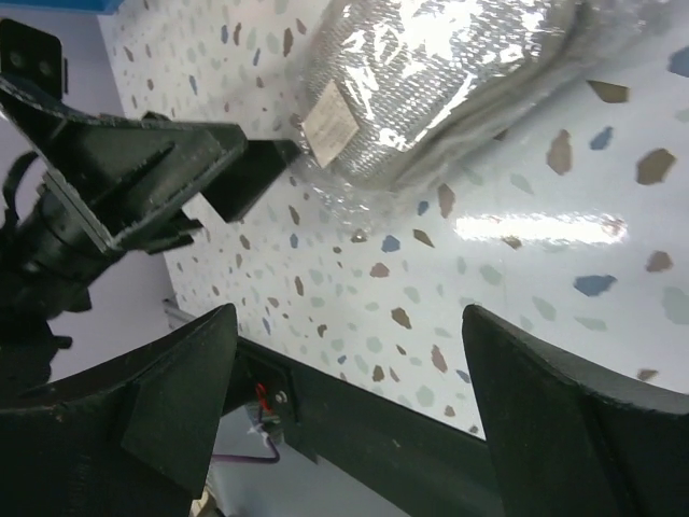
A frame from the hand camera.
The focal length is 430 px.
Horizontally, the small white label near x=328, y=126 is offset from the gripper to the left.
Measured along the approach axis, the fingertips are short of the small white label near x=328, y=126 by 12.4cm.
